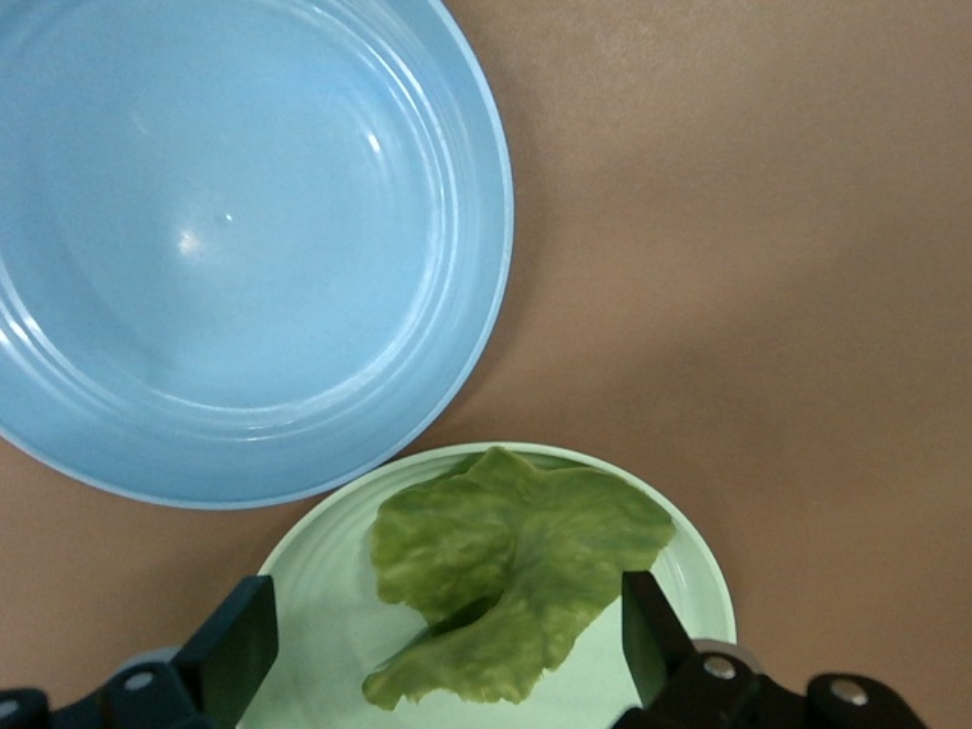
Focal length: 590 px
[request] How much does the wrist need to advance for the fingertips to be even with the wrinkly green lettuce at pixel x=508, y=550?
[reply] About 69mm.
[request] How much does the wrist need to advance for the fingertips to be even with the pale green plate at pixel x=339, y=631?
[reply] About 70mm.
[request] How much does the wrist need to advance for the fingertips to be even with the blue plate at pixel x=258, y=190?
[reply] About 55mm.
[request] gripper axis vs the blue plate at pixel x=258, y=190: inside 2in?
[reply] No.
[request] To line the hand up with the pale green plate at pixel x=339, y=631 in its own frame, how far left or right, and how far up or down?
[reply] 50mm left, 57mm down.
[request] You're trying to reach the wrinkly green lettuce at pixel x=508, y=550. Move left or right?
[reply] Right.
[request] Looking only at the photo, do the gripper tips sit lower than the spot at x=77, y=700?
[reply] No.
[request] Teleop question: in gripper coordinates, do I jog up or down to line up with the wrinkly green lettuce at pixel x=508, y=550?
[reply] Down.
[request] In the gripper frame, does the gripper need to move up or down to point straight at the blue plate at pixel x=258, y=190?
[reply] Up.
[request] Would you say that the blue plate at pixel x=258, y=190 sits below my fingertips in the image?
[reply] No.
